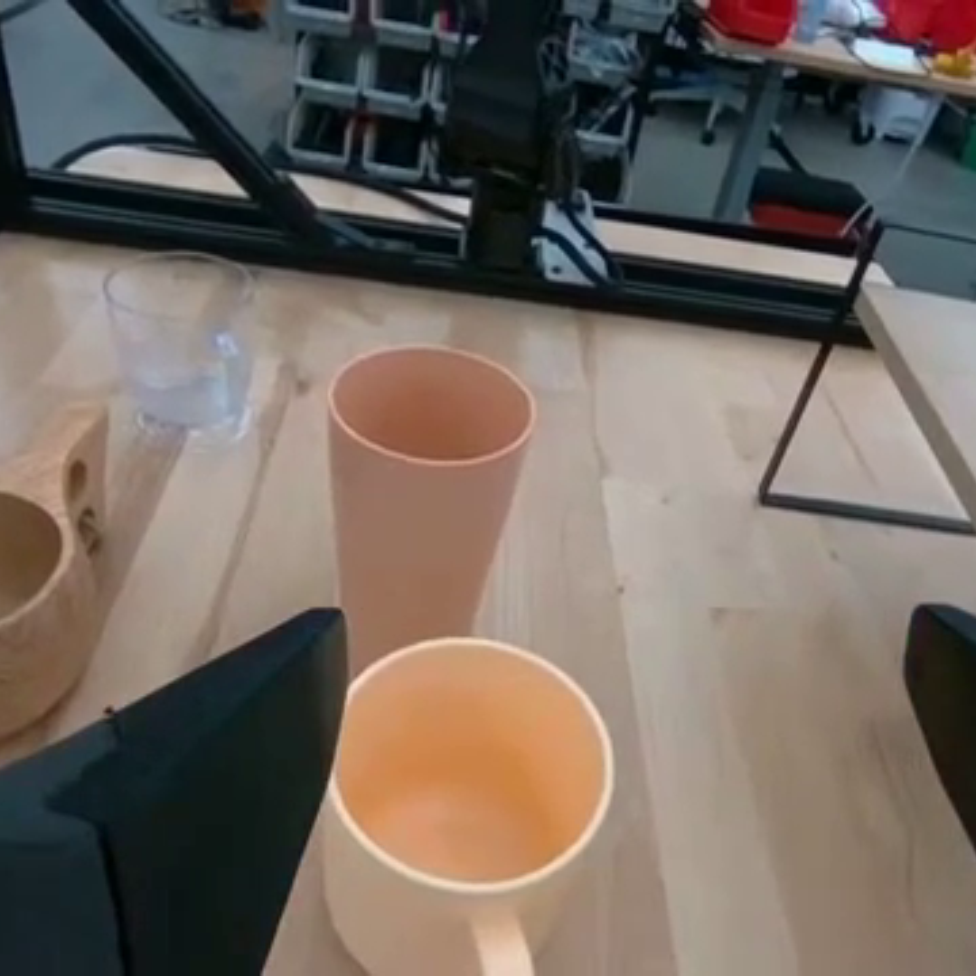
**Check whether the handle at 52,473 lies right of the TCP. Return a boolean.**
false

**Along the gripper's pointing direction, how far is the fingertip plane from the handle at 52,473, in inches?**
9.4in

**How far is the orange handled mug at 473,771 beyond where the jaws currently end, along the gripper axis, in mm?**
167mm

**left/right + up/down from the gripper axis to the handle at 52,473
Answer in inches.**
8.3in to the left; 2.4in down

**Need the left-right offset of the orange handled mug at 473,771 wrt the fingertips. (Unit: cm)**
3.6cm to the left

